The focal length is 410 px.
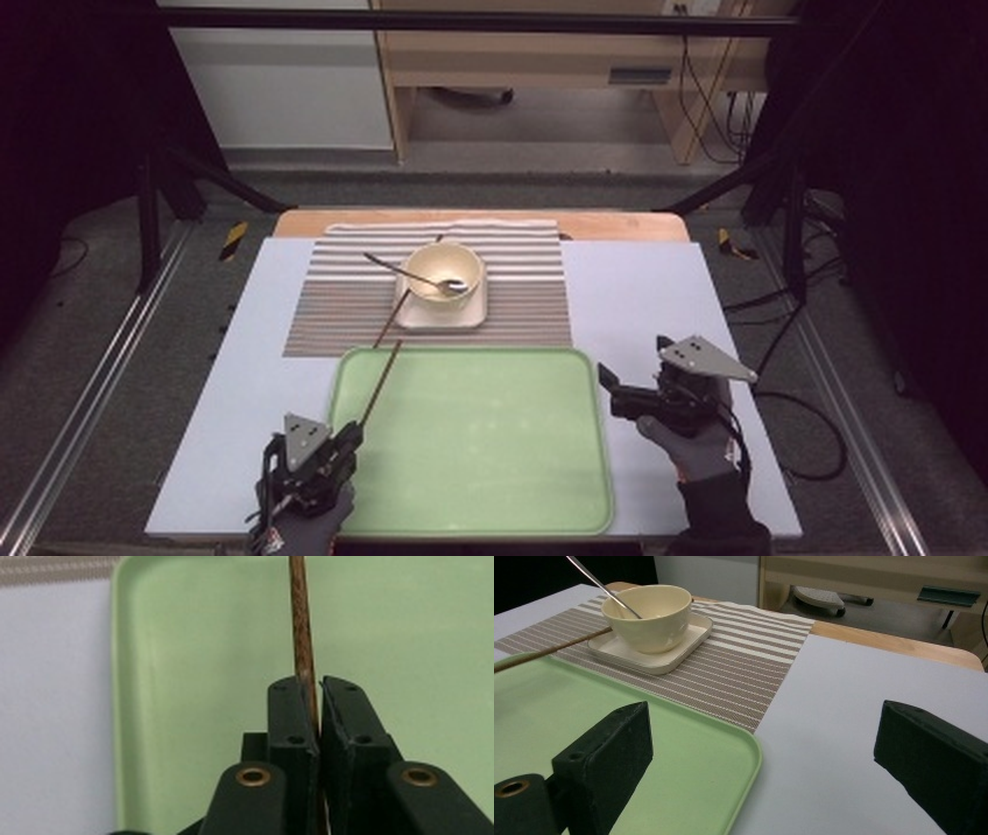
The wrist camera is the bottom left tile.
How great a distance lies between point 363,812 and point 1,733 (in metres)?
0.14

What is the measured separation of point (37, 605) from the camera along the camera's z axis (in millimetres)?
204

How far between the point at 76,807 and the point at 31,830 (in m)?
0.01

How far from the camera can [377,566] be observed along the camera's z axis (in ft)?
0.76

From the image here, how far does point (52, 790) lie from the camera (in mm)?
149

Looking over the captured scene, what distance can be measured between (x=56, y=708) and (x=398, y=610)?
16.8 cm

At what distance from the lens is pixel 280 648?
19.1cm

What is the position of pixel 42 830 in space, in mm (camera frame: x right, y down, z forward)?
(-67, 45, 140)

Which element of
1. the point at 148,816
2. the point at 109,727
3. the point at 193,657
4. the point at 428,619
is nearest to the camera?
the point at 148,816

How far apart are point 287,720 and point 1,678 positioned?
0.14 meters

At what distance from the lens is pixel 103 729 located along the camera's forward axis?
0.16 metres

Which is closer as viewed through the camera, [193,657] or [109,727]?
[109,727]

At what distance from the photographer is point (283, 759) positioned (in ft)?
0.25

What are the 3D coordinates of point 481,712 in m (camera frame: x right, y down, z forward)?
(0.102, 0.007, 0.173)

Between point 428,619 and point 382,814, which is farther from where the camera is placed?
point 428,619

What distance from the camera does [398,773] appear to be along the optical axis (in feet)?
0.23

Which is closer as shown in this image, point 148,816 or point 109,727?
point 148,816

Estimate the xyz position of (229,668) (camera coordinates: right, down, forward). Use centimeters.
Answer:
(-0.8, -1.2, 18.3)

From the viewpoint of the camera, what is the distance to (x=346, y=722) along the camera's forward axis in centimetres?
8.3

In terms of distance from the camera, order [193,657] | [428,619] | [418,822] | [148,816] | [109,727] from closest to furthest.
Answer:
[418,822] → [148,816] → [109,727] → [193,657] → [428,619]

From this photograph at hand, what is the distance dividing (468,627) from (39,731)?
204 mm

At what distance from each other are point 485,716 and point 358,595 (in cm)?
8.8

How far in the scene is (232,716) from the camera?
168 millimetres
